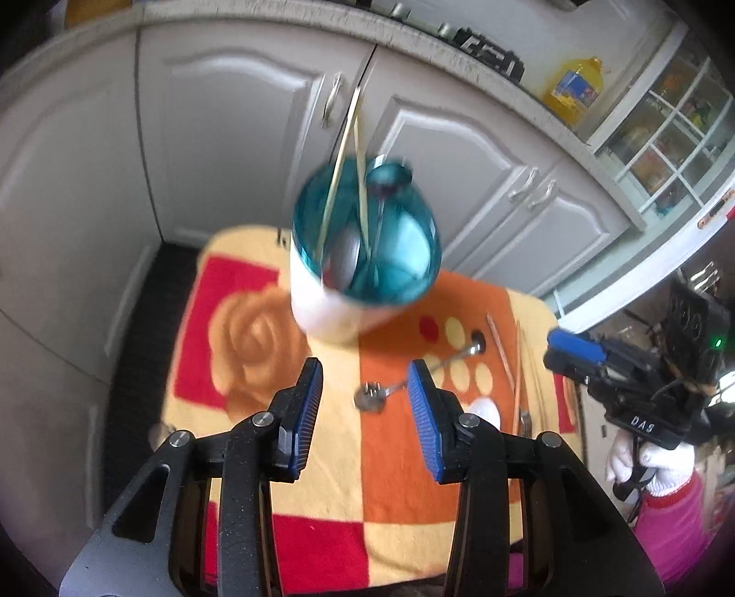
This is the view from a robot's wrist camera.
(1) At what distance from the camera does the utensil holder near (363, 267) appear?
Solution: approx. 9.4 inches
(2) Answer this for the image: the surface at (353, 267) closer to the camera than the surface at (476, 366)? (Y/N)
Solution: Y
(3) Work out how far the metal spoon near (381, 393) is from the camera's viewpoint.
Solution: approx. 10.9 inches
